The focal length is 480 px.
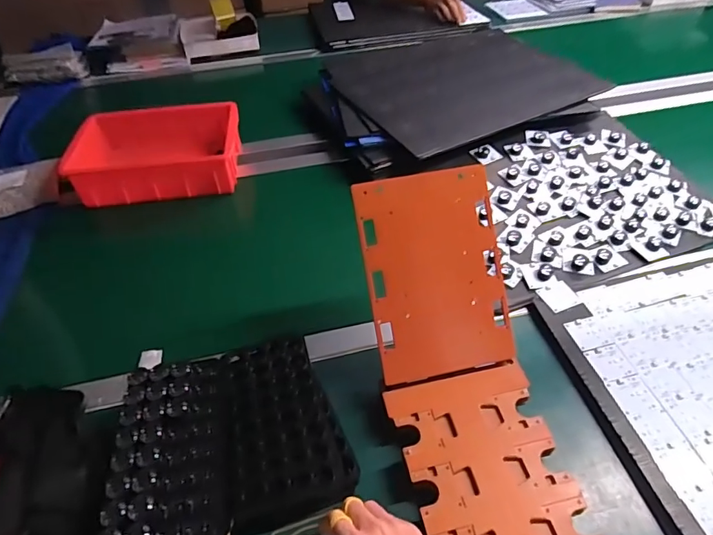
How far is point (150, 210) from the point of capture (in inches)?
38.66

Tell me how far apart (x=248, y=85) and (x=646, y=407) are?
121.4 centimetres

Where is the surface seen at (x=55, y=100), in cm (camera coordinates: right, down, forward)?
(-71.8, -40.0, 112.7)

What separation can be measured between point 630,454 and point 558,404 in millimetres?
91

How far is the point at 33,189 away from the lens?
2.797 feet

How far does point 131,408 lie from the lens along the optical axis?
0.499m

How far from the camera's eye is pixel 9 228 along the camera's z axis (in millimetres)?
798

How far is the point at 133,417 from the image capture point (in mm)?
492

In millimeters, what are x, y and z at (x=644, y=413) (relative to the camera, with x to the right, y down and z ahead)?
(326, 165, 543)

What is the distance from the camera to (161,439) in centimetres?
48.3

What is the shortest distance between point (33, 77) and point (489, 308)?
3.904ft

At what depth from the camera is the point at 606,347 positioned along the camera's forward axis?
0.603 metres

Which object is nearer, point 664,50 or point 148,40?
point 148,40

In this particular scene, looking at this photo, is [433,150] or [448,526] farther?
[433,150]

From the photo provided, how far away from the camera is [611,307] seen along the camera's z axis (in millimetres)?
638

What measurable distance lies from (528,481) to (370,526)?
17.4 centimetres

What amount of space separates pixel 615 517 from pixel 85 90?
4.515 ft

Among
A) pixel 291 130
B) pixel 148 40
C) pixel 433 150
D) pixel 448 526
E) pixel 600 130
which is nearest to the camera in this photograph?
pixel 448 526

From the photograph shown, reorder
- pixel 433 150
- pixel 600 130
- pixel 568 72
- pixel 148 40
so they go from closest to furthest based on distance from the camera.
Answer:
pixel 433 150 → pixel 600 130 → pixel 568 72 → pixel 148 40

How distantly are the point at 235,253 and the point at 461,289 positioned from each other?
660 millimetres

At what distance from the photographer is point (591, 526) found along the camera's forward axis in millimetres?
493

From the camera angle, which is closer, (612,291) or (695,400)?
(695,400)

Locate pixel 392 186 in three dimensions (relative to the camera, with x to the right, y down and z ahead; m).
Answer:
(0.041, -0.092, 0.537)
